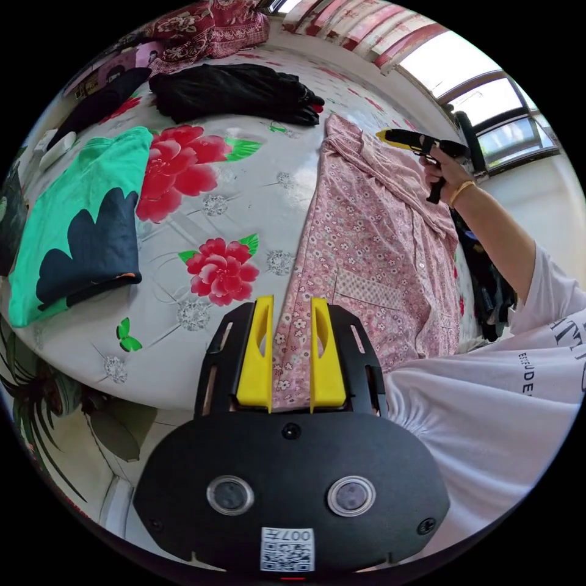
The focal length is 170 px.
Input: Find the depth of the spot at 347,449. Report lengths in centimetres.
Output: The spot at 347,449 sits about 4.1 cm away.
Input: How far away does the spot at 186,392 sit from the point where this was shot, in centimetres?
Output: That's 19.3 cm.
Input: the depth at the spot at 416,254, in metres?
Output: Roughly 0.413 m.
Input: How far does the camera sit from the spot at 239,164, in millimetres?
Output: I'd say 250 mm.
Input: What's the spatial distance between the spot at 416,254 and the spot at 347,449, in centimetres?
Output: 53.0 cm or so.
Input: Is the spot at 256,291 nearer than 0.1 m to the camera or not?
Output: nope
